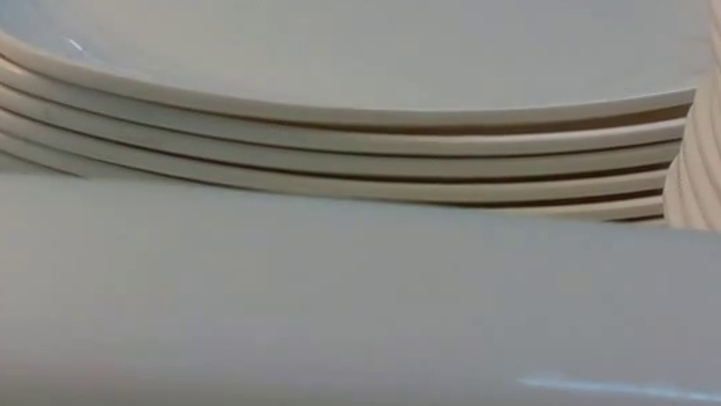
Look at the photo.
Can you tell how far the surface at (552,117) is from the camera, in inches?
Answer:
11.6 in
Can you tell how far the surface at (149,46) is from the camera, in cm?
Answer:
31.5 cm
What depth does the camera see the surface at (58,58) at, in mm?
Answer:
278 mm
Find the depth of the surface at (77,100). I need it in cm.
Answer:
28.5 cm
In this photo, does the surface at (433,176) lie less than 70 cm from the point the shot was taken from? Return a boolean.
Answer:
True
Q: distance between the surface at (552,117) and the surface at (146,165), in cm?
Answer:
9.8 cm
